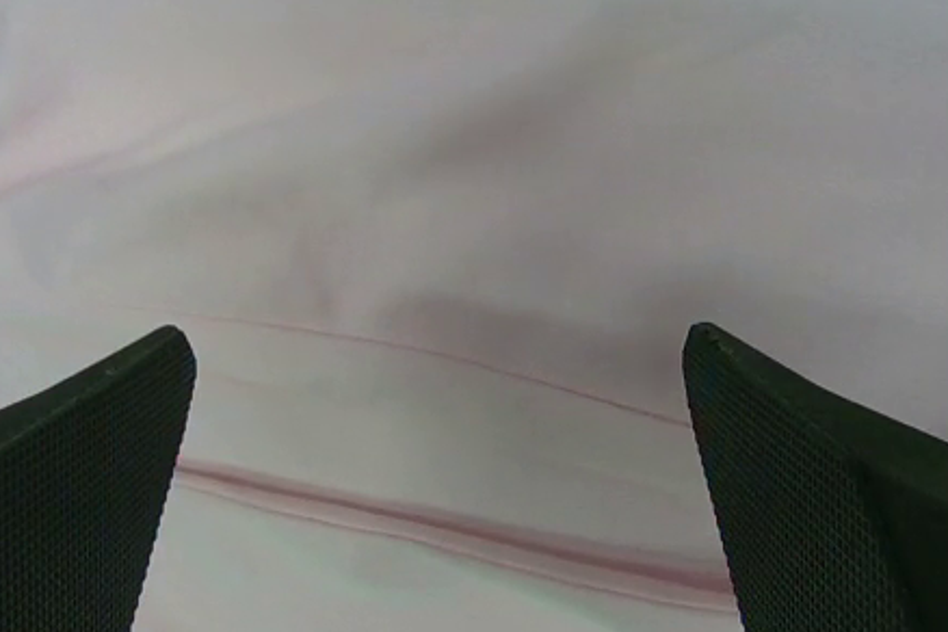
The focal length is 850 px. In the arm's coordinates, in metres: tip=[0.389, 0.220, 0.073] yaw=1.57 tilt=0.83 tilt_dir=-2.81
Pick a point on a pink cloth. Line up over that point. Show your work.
Pink cloth: pixel (433, 185)
Going straight down, the gripper lands at: (521, 292)
Error right in the image: about -0.022 m
Error up in the image: about 0.026 m
Image right, in the arm's axes = (cos(yaw), sin(yaw)) = (cos(1.57), sin(1.57)) = (0.001, 1.000)
Image up, in the arm's axes = (-sin(yaw), cos(yaw)) = (-1.000, 0.001)
Move = error right * image right + error up * image up = -0.022 * (0.001, 1.000) + 0.026 * (-1.000, 0.001) = (-0.026, -0.022) m
Target = tip + move = (0.389, 0.220) + (-0.026, -0.022) = (0.363, 0.198) m
Distance to move = sqrt((-0.026)^2 + (-0.022)^2) = 0.034 m
Already lined up (within 0.02 m)? 0.034 >= 0.02, so no
